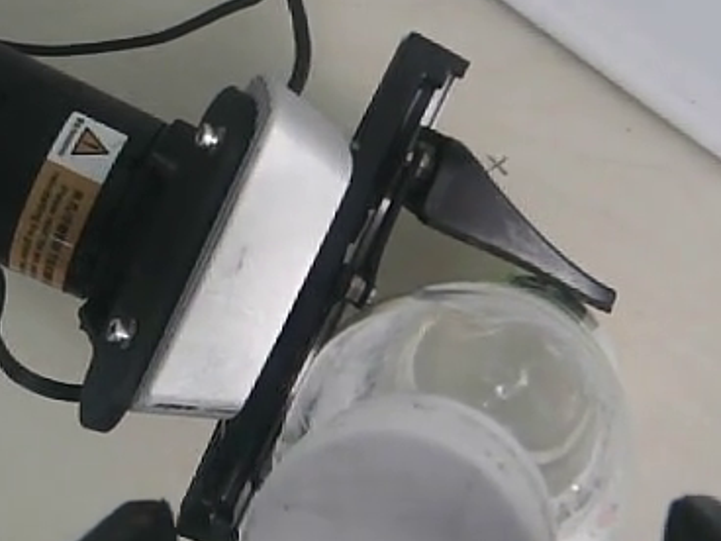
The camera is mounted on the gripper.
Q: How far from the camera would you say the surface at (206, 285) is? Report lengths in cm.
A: 19.9 centimeters.
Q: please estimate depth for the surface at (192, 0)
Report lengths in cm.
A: 38.7 centimeters.
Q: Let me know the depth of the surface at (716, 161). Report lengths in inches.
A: 12.9 inches.
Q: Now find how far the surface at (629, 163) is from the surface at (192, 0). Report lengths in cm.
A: 18.1 centimeters.
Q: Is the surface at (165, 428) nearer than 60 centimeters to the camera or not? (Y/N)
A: Y.
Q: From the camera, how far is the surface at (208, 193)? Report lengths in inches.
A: 7.9 inches.
